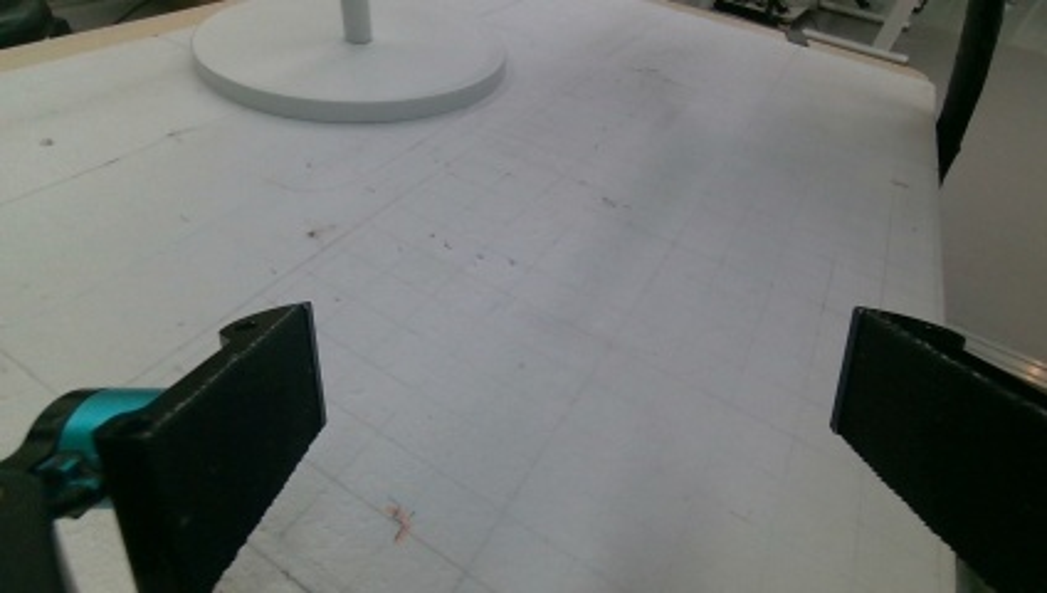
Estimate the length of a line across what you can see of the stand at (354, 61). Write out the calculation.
Physical span ≈ 19.4 cm
Edge pixels: (196, 61), (504, 61)
Apparent span = 504 - 196 = 308 px
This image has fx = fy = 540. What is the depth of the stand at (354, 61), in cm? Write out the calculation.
Depth = focal length · physical span / apparent span = 540 · 19.4 / 308 = 34.0 cm
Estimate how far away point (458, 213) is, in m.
0.26
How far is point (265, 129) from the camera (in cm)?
29.6
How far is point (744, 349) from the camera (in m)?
0.21
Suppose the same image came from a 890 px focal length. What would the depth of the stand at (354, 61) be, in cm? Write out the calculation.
Depth = focal length · physical span / apparent span = 890 · 19.4 / 308 = 56.1 cm
